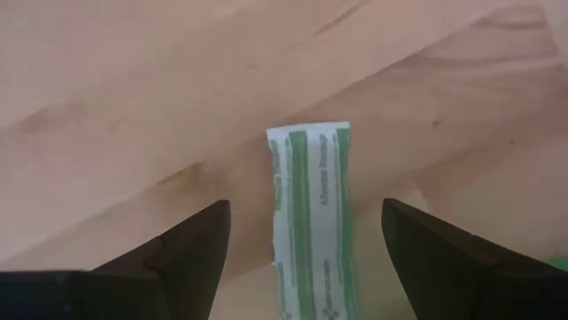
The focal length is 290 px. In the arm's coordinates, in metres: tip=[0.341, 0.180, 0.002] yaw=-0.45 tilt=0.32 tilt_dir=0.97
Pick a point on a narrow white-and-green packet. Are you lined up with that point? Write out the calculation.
Narrow white-and-green packet: pixel (312, 213)
Going straight down, the gripper lands at: (307, 205)
Gap right in the picture ≈ 0.002 m
Gap up in the picture ≈ -0.004 m
Picture right, in the arm's axes = (cos(yaw), sin(yaw)) = (cos(-0.45), sin(-0.45)) = (0.900, -0.435)
Picture up, in the arm's axes = (-sin(yaw), cos(yaw)) = (0.435, 0.900)
Move = gap right × picture right + gap up × picture up = 0.002 × (0.900, -0.435) + (-0.004) × (0.435, 0.900) = (0.000, -0.004) m
Target = tip + move = (0.341, 0.180) + (0.000, -0.004) = (0.341, 0.176) m
Distance to move = √(0.000² + (-0.004)²) = 0.004 m
Lined up (within 0.02 m)? 0.004 < 0.02, so yes
